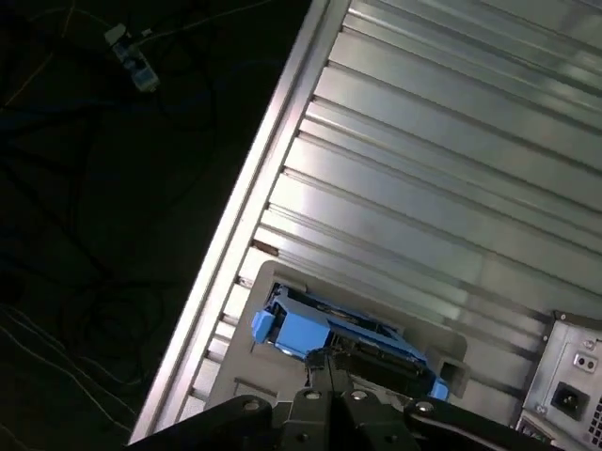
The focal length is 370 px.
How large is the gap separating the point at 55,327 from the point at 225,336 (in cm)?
112.1

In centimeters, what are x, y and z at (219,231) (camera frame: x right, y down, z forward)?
(-8.1, 0.1, 37.3)

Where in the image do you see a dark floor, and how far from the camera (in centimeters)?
[112,235], 120.2 centimeters

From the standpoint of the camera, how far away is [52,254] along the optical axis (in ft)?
3.93

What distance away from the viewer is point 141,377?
3.940 feet

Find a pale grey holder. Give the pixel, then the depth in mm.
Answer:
(281, 279), 341 mm

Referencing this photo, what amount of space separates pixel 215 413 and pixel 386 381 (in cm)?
14.1

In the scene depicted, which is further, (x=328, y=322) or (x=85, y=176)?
(x=85, y=176)

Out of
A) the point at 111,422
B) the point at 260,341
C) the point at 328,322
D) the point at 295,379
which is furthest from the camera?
the point at 111,422

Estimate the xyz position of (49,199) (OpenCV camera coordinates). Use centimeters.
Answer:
(-81.4, -9.9, 119.3)

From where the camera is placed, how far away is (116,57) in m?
1.20

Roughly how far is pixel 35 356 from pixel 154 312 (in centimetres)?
41.8

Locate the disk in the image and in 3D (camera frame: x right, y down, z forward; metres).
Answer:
[320,334], at (0.011, 0.060, 0.212)

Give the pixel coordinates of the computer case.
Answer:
(570, 377)

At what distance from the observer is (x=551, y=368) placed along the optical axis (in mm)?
354

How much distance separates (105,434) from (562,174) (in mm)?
1420

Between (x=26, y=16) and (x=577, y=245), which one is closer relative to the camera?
(x=577, y=245)

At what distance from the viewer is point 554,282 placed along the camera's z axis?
0.37 m

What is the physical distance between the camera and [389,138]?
37.9 centimetres

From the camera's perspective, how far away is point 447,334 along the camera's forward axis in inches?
14.38

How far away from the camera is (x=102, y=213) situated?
1201 millimetres
